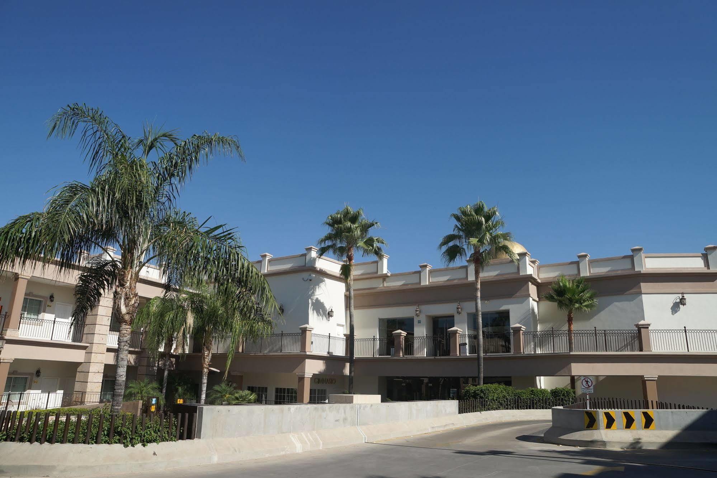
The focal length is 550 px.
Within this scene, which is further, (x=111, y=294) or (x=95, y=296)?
(x=111, y=294)

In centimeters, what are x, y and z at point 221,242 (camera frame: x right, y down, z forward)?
(-333, 8, 1330)

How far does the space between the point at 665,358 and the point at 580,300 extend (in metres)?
4.42

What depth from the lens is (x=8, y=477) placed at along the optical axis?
9.45m

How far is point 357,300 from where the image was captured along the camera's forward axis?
109ft

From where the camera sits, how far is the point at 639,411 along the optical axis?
1530 centimetres

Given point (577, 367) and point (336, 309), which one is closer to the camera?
point (577, 367)

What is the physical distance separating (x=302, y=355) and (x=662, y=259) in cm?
1829

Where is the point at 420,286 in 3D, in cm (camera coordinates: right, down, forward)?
(351, 267, 3105)

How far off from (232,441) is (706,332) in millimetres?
22793

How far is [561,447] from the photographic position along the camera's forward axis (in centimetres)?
1529

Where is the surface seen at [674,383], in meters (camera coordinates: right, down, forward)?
(14.83, 6.80, 25.75)

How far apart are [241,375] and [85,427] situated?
22090 millimetres

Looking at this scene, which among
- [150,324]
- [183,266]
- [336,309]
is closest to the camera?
[183,266]

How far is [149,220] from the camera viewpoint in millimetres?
13086

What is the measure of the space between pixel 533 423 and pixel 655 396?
19.1 feet

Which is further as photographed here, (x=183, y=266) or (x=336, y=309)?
(x=336, y=309)

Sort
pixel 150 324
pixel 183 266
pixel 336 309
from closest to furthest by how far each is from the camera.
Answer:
pixel 183 266 < pixel 150 324 < pixel 336 309

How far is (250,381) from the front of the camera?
105ft

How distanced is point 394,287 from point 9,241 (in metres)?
22.9

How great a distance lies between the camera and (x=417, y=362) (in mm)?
28984

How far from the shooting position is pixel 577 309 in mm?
27609

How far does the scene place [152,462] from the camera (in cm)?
1045
